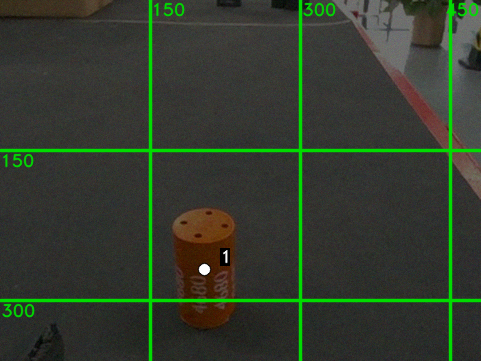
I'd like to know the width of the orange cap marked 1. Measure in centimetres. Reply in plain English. The span of the orange cap marked 1 from edge to edge is 4.2 cm.
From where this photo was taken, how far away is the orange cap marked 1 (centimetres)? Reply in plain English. The camera depth at the orange cap marked 1 is 37.5 cm.
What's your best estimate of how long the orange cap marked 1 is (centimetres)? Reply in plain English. The overall length of the orange cap marked 1 works out to 9.1 cm.
